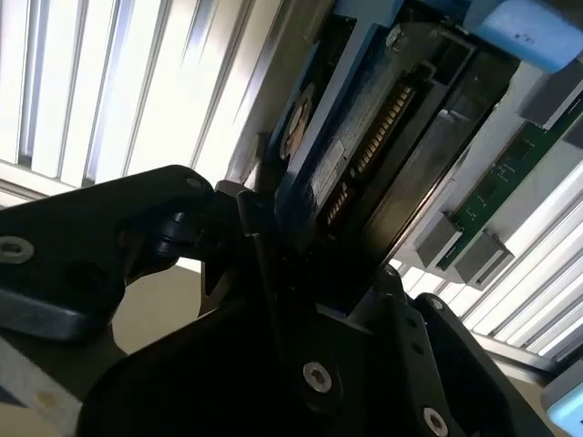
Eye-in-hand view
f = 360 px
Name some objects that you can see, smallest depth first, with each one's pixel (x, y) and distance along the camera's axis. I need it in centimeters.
gray metal block: [553, 94]; 19.7 cm
green circuit board: [532, 142]; 20.8 cm
gray metal block: [444, 233]; 23.8 cm
gray metal block: [487, 256]; 24.4 cm
gray metal block: [569, 380]; 31.9 cm

